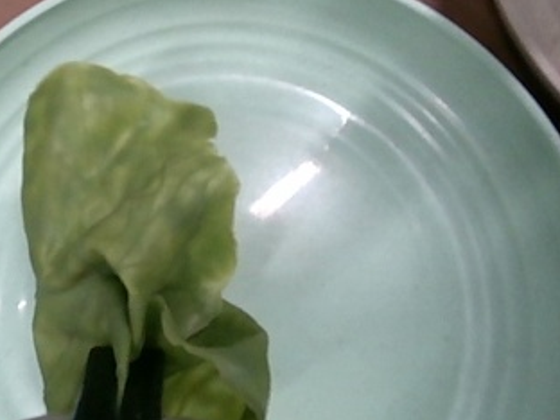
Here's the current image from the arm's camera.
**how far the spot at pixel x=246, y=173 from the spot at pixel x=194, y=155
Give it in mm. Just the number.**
39

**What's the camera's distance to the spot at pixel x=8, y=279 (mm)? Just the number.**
189

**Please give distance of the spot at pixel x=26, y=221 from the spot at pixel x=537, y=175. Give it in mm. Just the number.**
138

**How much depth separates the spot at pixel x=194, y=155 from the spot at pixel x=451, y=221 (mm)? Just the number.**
40

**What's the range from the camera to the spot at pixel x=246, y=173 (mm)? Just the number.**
209

